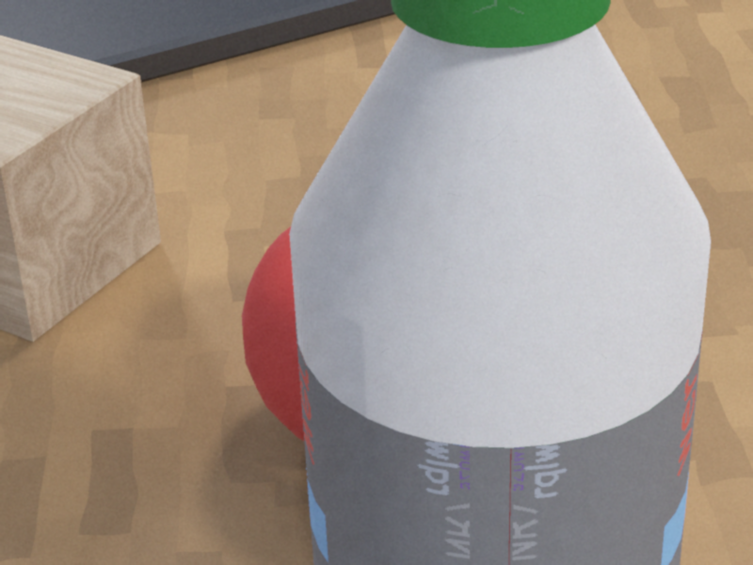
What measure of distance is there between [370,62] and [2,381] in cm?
18.8

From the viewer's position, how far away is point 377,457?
0.242 m

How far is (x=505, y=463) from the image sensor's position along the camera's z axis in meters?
0.234

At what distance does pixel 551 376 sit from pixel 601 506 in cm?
2.8

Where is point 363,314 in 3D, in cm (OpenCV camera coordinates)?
(-0.2, 0.4, 23.0)

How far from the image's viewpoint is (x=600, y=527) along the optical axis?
246 millimetres

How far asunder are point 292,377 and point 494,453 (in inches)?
4.95

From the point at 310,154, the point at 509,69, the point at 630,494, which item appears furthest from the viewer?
the point at 310,154

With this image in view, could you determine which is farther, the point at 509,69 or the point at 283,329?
the point at 283,329

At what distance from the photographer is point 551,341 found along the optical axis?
0.734 ft

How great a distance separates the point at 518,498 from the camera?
0.238m

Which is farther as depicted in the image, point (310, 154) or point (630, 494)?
point (310, 154)

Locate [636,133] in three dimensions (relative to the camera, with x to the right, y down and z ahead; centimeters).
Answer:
(3.6, -2.1, 23.1)

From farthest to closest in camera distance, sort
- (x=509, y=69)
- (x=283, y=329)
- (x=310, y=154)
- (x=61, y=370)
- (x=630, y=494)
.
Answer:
(x=310, y=154) → (x=61, y=370) → (x=283, y=329) → (x=630, y=494) → (x=509, y=69)

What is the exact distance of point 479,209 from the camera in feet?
0.728

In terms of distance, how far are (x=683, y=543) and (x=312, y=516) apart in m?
0.115

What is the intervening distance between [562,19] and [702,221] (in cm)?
4.5

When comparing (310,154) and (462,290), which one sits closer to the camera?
(462,290)

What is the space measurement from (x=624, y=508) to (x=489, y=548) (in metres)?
0.021

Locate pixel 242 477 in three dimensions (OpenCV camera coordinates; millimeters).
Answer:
(-30, 44, 378)

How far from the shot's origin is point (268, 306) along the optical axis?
358 millimetres

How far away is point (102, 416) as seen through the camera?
398mm

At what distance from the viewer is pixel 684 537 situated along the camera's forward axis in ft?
1.174
